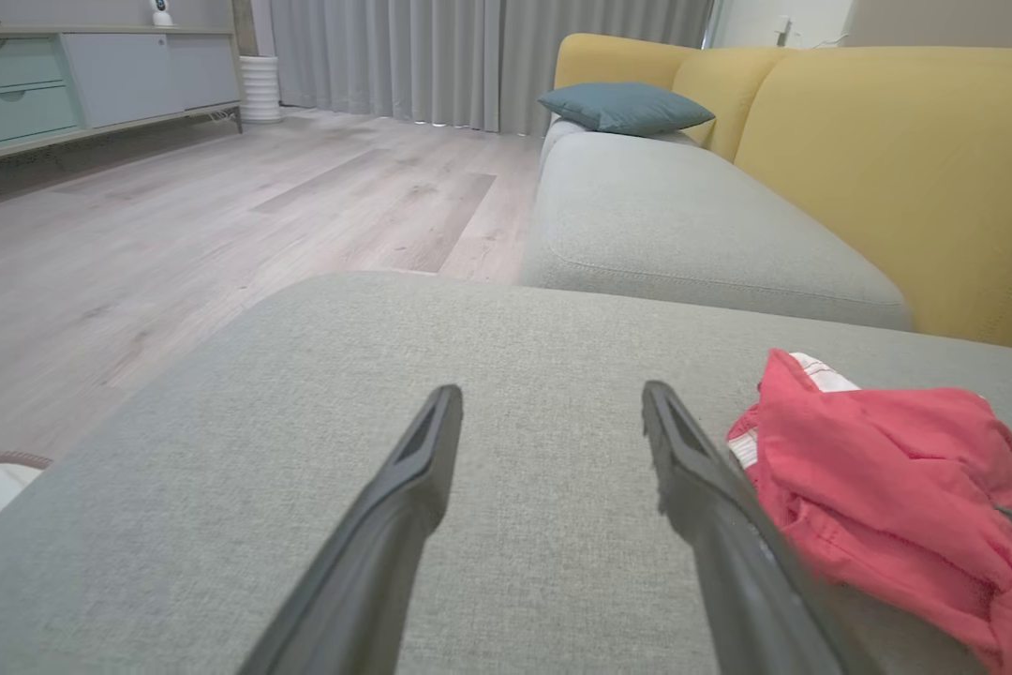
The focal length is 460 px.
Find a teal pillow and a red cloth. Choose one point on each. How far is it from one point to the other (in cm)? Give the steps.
Teal pillow: at (634, 109), depth ≈ 153.4 cm
Red cloth: at (884, 472), depth ≈ 17.6 cm
Gap across the image ≈ 90.0 cm
Depth gap = 153.4 - 17.6 = 135.8 cm
Distance = √(gap across the image² + depth gap²) = √(90.0² + 135.8²) = 162.9 cm
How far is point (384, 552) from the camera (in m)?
0.07
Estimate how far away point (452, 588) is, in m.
0.19
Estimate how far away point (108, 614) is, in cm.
17.0
